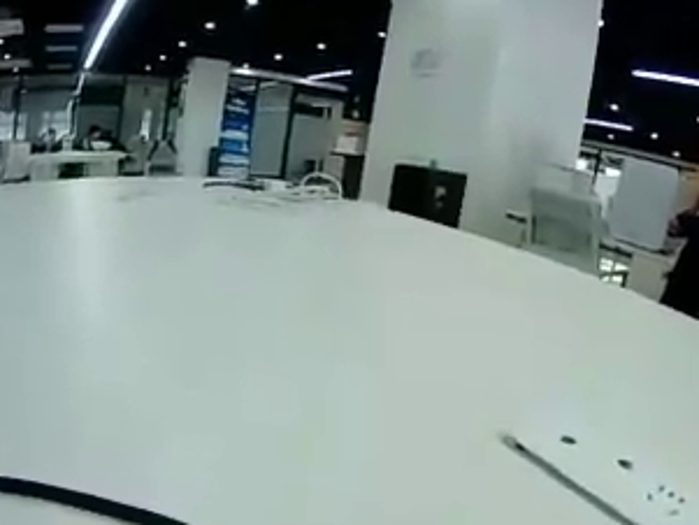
nearer the camera, the spot at pixel (344, 307) or the spot at pixel (470, 356) - The spot at pixel (470, 356).
the white desk at (240, 349) observed depth - 1.0 ft.
lens-to-spot at pixel (149, 49) distance - 18.4 ft.
viewer distance to the spot at pixel (314, 66) - 18.1 ft.
the spot at pixel (182, 161) depth value - 19.0 ft.
depth at the spot at pixel (310, 140) - 17.7 ft.
the spot at pixel (5, 470) depth value - 0.5 ft.
Distance (the white desk at (240, 349), the spot at pixel (310, 140)) - 17.5 ft.
